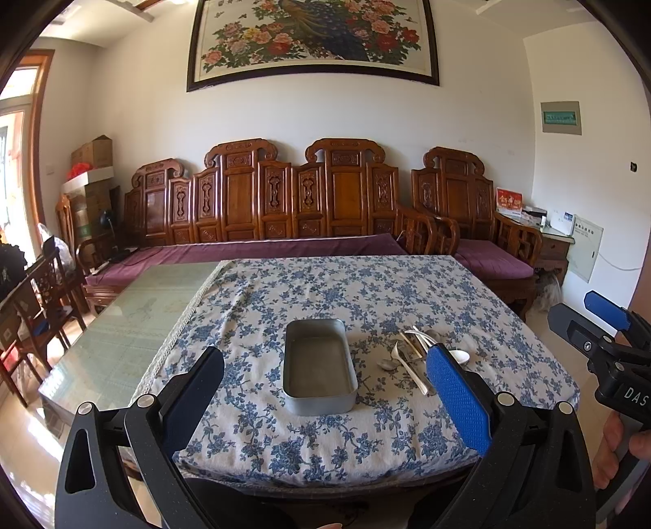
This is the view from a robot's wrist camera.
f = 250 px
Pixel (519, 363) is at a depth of 0.43 m.
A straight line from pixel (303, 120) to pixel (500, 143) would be 1.56 m long.
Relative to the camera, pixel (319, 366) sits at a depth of 0.48 m.
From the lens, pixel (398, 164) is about 1.55 m away.
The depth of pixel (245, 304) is 0.69 m.
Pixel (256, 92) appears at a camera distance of 1.31 m.
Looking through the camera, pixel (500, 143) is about 1.43 m away.
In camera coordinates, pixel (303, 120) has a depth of 1.42 m.
